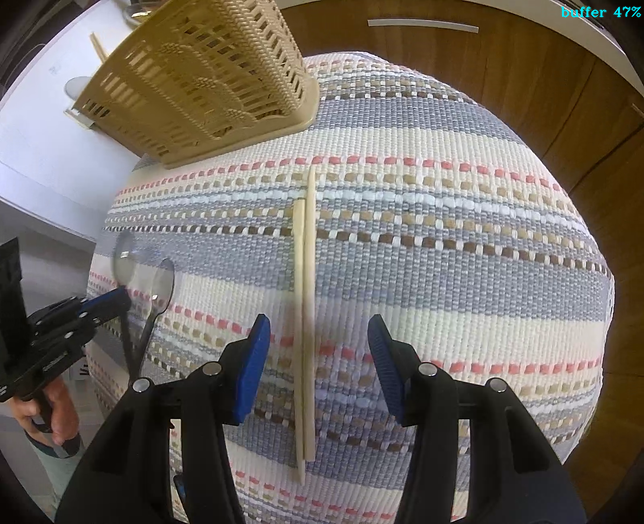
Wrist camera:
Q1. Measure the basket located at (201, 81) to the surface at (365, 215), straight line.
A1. Straight line: 144 mm.

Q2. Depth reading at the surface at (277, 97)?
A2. Maybe 145 mm.

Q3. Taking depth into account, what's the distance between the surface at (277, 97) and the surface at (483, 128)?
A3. About 152 mm apart.

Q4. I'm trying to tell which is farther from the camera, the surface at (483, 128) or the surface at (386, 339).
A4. The surface at (483, 128) is deeper.

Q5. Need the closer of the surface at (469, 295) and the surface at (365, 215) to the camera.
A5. The surface at (469, 295) is nearer the lens.

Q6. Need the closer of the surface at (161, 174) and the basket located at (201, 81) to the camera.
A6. The basket located at (201, 81), it seems.

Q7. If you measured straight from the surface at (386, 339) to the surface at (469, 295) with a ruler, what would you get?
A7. About 63 mm, straight-line.

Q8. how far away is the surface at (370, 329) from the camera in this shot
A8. It's about 118 mm away.

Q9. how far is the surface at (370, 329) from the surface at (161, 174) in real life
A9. That's roughly 276 mm.

